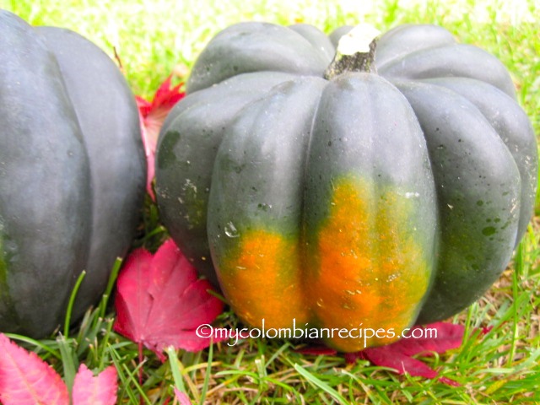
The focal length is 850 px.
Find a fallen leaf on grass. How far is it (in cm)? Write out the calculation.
Position in the image: (406, 351)
Edge pixels: (298, 351), (460, 344)
Apparent size = √((460 − 298)² + (351 − 344)²) = 162 px
Real size ≈ 6.3 cm
Depth = focal length × real size ÷ apparent size = 850 × 6.3 ÷ 162 = 33.1 cm
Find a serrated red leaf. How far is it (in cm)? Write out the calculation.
Position in the image: (156, 121)
Edge pixels: (147, 191), (169, 76)
Apparent size = √((169 − 147)² + (191 − 76)²) = 117 px
Real size ≈ 5.6 cm
Depth = focal length × real size ÷ apparent size = 850 × 5.6 ÷ 117 = 40.7 cm
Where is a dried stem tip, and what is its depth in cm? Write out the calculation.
Position in the image: (354, 51)
Edge pixels: (329, 79), (375, 28)
Apparent size = √((375 − 329)² + (79 − 28)²) = 69 px
Real size ≈ 2.5 cm
Depth = focal length × real size ÷ apparent size = 850 × 2.5 ÷ 69 = 30.8 cm
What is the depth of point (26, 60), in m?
0.302
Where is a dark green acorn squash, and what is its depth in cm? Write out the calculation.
Position in the image: (348, 175)
Edge pixels: (156, 164), (534, 185)
Apparent size = √((534 − 156)² + (185 − 164)²) = 379 px
Real size ≈ 12.9 cm
Depth = focal length × real size ÷ apparent size = 850 × 12.9 ÷ 379 = 28.9 cm
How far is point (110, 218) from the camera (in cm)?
32.5
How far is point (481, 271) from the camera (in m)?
0.299
